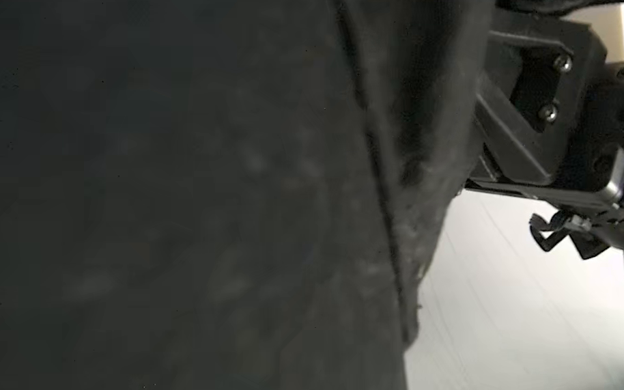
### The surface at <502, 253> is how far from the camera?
about 63.0 centimeters

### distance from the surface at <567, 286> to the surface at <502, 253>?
about 10.6 centimeters

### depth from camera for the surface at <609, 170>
about 17.4 centimeters

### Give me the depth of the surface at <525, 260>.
about 62.1 centimeters

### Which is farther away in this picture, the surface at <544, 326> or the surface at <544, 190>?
the surface at <544, 326>

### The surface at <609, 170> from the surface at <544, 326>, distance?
about 55.8 centimeters

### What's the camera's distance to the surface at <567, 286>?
about 61.5 centimeters

